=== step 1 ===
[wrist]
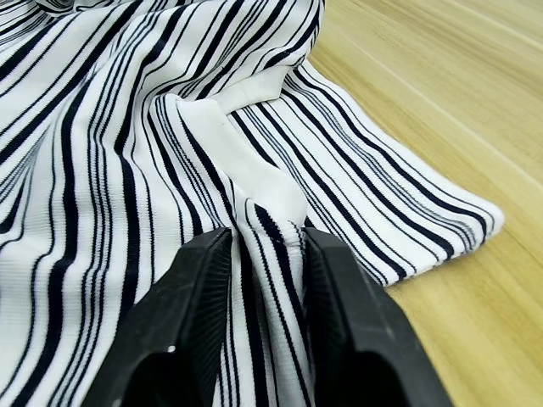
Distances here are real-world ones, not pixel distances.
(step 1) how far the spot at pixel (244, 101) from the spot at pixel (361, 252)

11.4 centimetres

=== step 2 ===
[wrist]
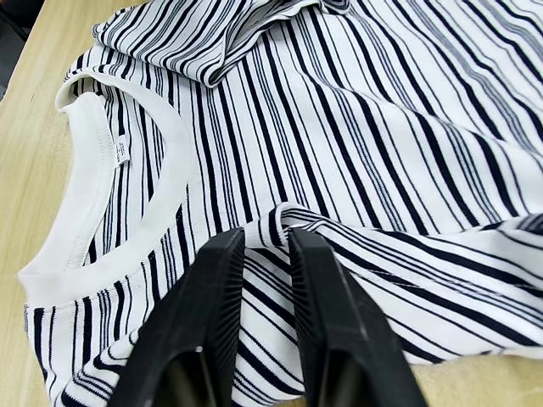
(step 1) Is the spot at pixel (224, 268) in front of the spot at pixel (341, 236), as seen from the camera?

Yes

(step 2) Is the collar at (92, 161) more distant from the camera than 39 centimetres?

No

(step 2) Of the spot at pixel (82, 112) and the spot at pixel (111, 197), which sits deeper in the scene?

The spot at pixel (82, 112).

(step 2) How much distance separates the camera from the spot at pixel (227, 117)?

Approximately 16.0 centimetres.

